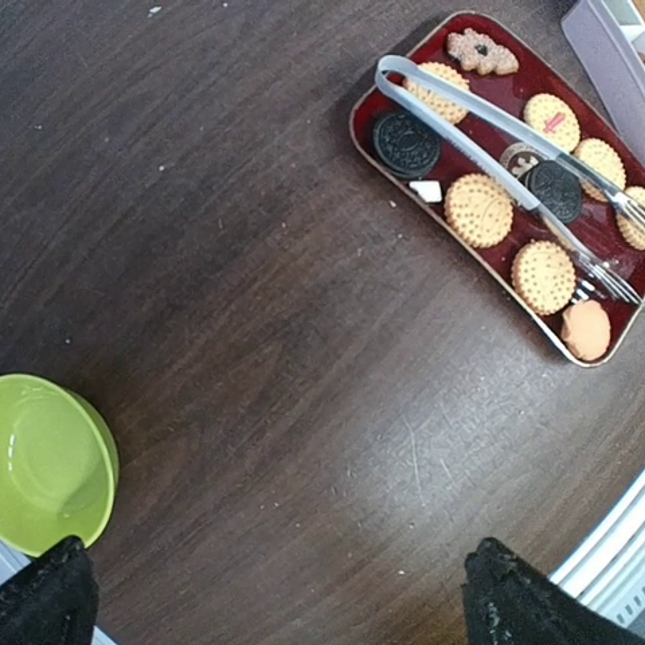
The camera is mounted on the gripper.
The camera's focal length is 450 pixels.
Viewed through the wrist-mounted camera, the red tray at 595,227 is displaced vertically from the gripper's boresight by 5 centimetres up.
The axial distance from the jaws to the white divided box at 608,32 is 24 centimetres.
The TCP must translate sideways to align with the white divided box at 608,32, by 25 centimetres to the right.
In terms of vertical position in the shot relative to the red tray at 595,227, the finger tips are further down.
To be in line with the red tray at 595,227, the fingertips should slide 23 centimetres to the right.
